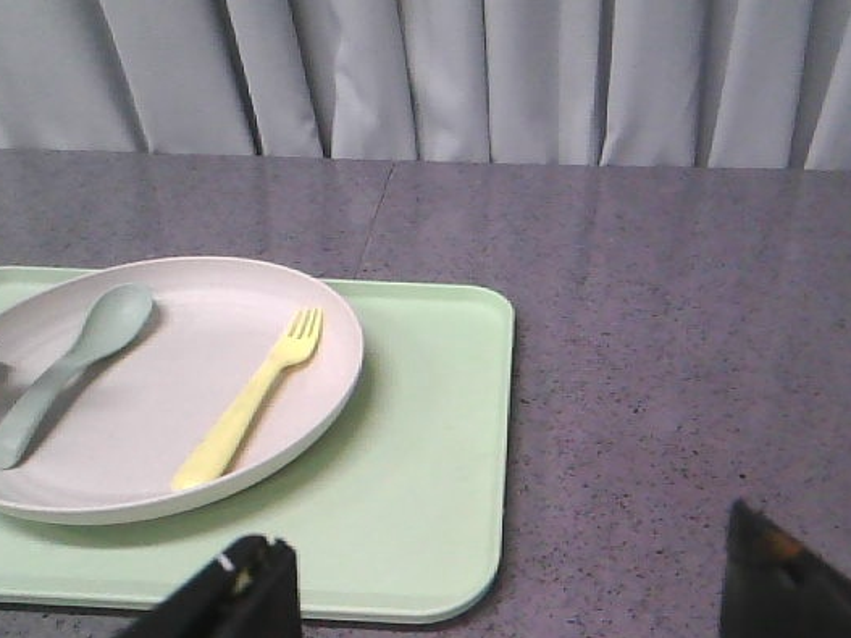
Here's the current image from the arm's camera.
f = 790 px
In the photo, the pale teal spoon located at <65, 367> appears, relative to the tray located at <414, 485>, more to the left.
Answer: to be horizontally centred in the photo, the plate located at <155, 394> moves right.
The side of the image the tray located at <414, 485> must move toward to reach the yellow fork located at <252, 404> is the left.
